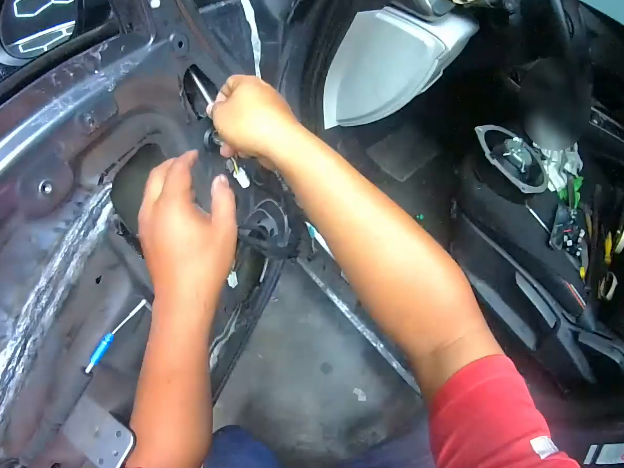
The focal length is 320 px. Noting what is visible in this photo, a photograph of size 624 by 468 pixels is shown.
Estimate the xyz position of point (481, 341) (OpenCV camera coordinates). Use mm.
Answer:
(159, 97, 253)

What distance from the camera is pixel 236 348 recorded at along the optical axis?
626 mm

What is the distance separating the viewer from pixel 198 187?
37.7cm

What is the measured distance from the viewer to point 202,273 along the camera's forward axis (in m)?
0.26

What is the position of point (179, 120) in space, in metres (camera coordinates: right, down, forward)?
(-0.145, -0.129, 0.320)

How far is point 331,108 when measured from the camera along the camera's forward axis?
0.68 meters

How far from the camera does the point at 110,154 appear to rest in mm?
244

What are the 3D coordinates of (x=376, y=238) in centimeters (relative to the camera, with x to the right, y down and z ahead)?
(5.8, 0.4, 28.2)

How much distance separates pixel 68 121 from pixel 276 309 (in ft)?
3.38

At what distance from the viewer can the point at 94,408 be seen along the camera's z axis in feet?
0.87

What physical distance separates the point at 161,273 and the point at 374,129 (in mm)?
1047

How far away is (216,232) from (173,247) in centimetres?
4.0

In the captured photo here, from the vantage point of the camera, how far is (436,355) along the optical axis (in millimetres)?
275

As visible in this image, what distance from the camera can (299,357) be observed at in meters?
1.07

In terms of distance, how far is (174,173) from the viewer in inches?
10.63
